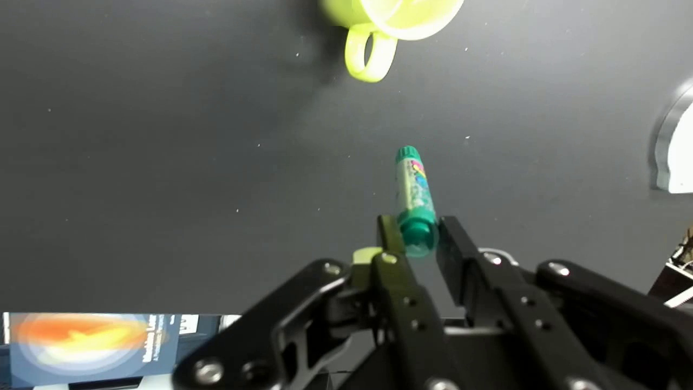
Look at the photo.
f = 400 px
depth of the spot at (251, 38)
Report lengths in cm. Just the number.
33.1
depth of the spot at (523, 230)
Report lengths in cm. Just the number.
54.6
depth of the spot at (156, 305)
Report lengths in cm. Just the number.
40.2
depth of the spot at (128, 25)
Report lengths in cm. Just the number.
29.9
depth of the spot at (444, 166)
Report lengths in cm. Just the number.
45.4
depth of the spot at (83, 210)
Report lengths in cm. Just the number.
34.1
